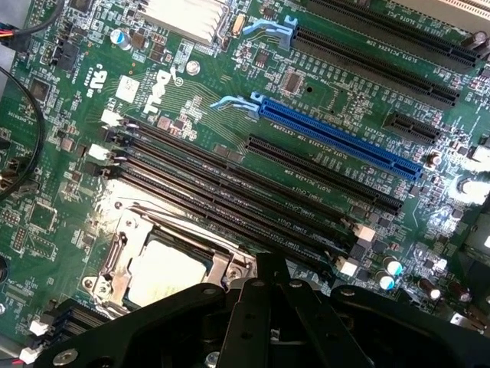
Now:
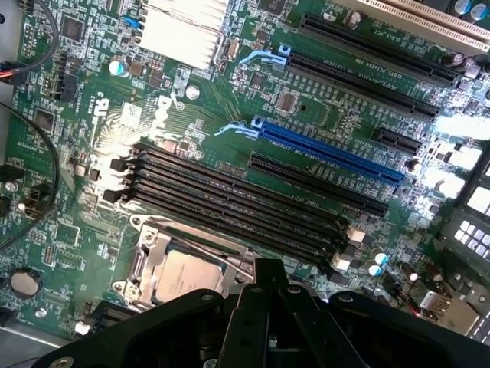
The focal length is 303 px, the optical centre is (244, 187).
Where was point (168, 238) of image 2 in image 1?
[150, 226]
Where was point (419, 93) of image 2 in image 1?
[436, 79]
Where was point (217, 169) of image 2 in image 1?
[212, 152]
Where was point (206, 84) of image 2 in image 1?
[208, 60]
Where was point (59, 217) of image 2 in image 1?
[37, 196]
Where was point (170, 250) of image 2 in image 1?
[151, 241]
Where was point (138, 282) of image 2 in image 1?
[110, 278]
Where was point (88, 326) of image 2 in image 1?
[45, 326]
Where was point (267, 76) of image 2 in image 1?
[272, 54]
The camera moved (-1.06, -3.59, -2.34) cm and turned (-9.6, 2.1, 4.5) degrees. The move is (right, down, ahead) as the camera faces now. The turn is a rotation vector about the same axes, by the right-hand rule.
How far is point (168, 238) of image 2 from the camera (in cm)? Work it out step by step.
Same point in image 1: (150, 226)
Lens distortion: small
Corrected for the turn = (150, 226) rotated by (9.6, -2.1, -4.5) degrees = (140, 183)
Disparity in y = 183 - 238 = -55 px
Pixels from centre = 183 - 187 = -4 px
Depth = (focal length * move down - pixels from centre * move ahead) / disparity = (303 * (-3.59) - (-4) * (-2.34)) / (-55) = (-1087.77 - 9.36) / (-55) = -1097.13 / (-55) = 19.9 cm
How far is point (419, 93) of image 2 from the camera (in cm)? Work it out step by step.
Same point in image 1: (436, 79)
Lens distortion: small
Corrected for the turn = (436, 79) rotated by (9.6, -2.1, -4.5) degrees = (424, 5)
Disparity in y = 5 - 93 = -88 px
Pixels from centre = 5 - 187 = -182 px
Depth = (focal length * move down - pixels from centre * move ahead) / disparity = (303 * (-3.59) - (-182) * (-2.34)) / (-88) = (-1087.77 - 425.88) / (-88) = -1513.65 / (-88) = 17.2 cm
